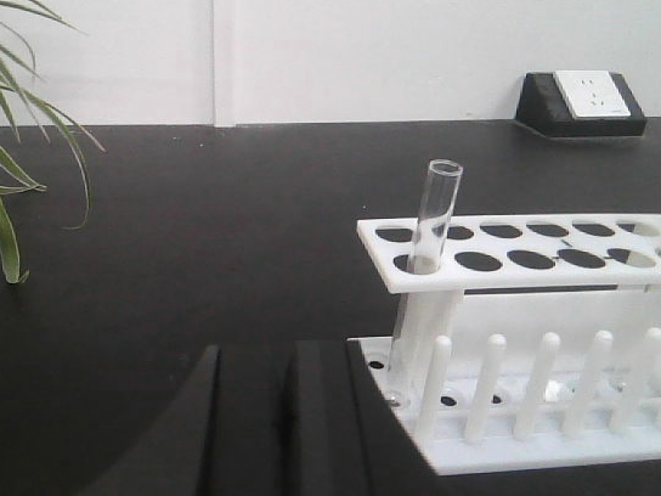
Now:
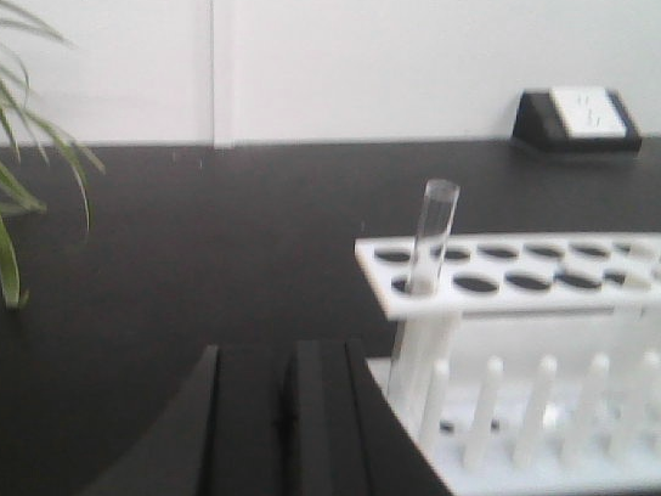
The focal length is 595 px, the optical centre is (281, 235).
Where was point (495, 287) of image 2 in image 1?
[497, 265]
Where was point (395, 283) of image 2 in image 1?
[397, 261]
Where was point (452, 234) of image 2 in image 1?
[455, 213]
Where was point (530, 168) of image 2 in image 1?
[533, 149]
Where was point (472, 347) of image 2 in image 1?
[474, 322]
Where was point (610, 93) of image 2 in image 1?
[613, 76]
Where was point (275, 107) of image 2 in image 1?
[276, 88]
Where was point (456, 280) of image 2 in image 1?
[458, 258]
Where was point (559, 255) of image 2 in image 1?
[562, 235]
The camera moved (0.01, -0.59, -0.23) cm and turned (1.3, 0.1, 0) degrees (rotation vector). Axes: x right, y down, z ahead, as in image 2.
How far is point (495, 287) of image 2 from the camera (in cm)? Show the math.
Same point in image 1: (497, 265)
Lens distortion: small
Without the rotation = (497, 265) rotated by (-1.3, -0.1, 0) degrees = (496, 279)
Shift in y = 279 - 287 = -8 px, too small to triangulate
Depth by eye ≈ 30.5 cm
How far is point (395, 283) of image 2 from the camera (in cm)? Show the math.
Same point in image 1: (397, 261)
Lens distortion: small
Without the rotation = (397, 261) rotated by (-1.3, -0.1, 0) degrees = (396, 275)
Shift in y = 275 - 283 = -8 px, too small to triangulate
Depth by eye ≈ 30.9 cm
